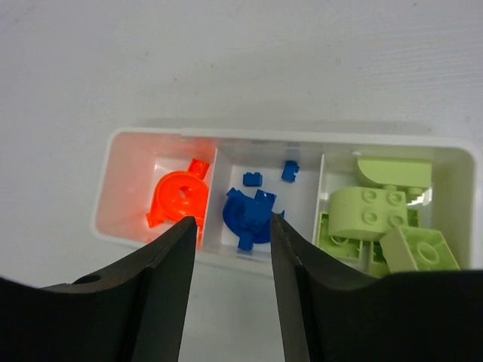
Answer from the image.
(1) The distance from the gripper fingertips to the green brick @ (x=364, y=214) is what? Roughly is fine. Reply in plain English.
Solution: Distance is 9 cm.
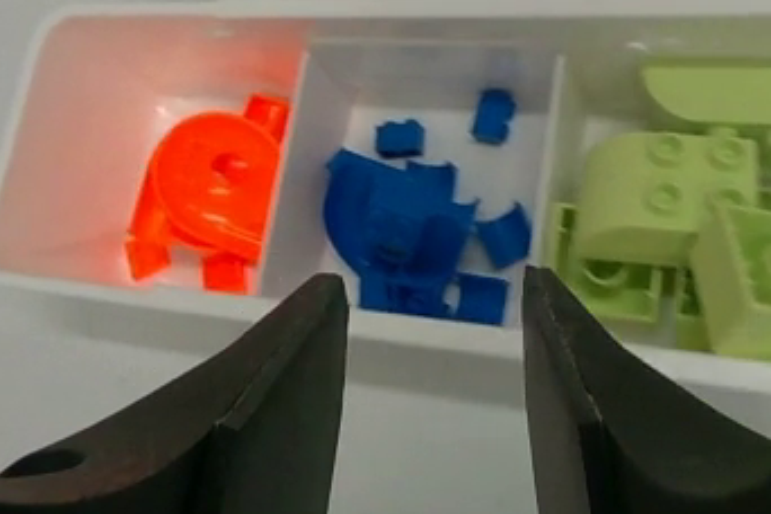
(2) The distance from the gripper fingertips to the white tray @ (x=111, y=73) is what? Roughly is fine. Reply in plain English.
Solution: Distance is 23 cm.
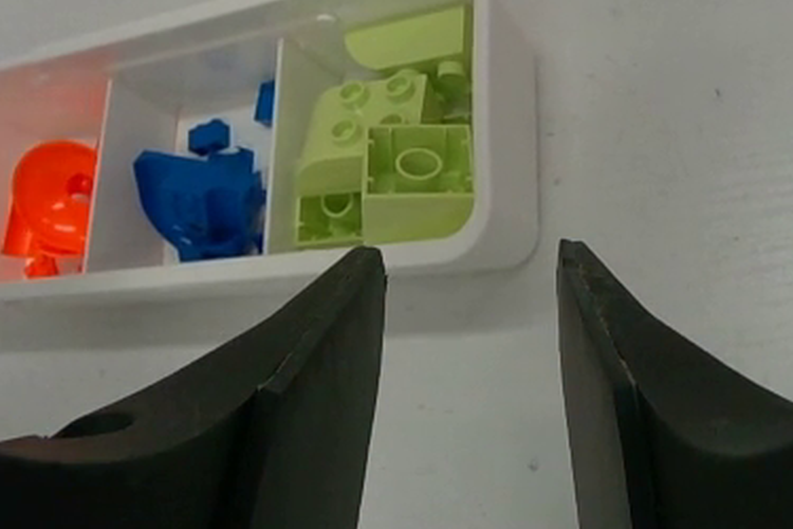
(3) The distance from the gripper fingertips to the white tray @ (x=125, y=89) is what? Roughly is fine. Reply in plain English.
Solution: Distance is 24 cm.
